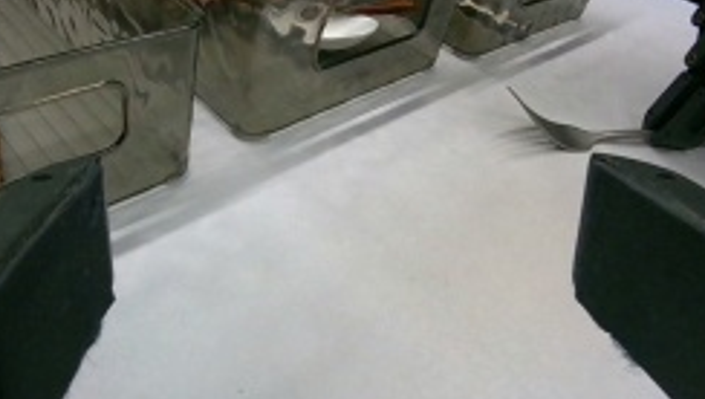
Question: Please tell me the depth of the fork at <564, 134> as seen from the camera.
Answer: 14.0 inches

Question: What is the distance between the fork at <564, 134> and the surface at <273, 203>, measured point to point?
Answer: 7.0 inches

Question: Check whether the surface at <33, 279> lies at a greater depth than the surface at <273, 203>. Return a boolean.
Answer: false

